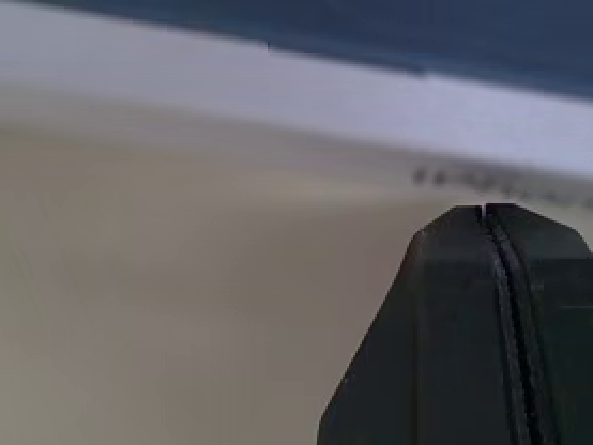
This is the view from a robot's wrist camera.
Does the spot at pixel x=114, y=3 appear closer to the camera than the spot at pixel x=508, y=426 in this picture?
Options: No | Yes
No
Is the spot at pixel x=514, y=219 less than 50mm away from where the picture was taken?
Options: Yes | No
No
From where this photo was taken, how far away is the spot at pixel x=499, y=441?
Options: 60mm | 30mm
60mm
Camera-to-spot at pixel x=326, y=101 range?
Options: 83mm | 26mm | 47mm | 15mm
83mm
